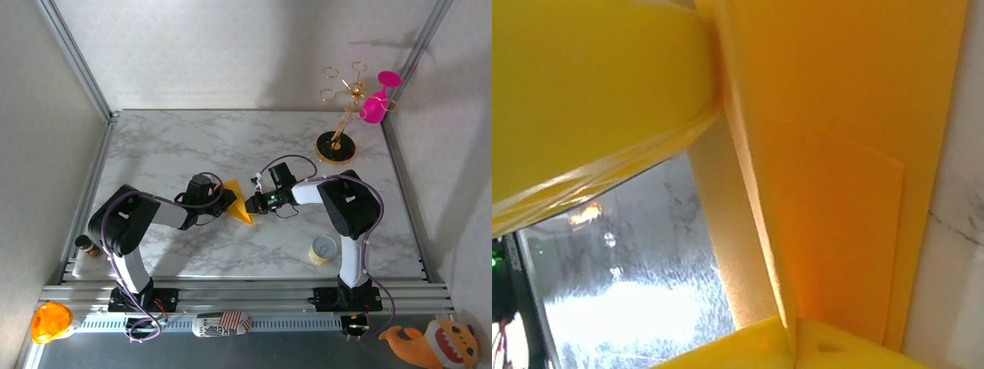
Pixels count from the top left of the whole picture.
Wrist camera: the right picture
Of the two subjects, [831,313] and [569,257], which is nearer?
[831,313]

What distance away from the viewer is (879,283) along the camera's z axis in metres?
0.08

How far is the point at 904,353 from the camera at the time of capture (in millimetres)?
83

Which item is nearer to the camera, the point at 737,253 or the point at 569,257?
the point at 737,253

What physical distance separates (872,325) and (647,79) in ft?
0.18

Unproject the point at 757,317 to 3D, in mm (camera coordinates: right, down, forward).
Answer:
(5, 31, 119)

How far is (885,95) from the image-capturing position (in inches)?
3.06

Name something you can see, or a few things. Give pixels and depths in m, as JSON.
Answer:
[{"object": "white marbled tabletop", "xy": [629, 314], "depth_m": 0.203}]

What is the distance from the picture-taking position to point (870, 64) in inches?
3.12

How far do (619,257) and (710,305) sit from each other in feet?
0.25

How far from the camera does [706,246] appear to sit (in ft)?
0.46

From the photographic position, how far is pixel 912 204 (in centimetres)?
7.6

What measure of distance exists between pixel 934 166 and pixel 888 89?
0.01 metres

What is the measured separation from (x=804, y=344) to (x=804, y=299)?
0.72 inches

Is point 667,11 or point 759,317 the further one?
point 759,317

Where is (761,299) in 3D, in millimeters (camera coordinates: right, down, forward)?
(6, 26, 117)

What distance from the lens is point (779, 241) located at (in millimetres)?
97

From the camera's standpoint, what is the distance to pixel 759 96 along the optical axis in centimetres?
10.1
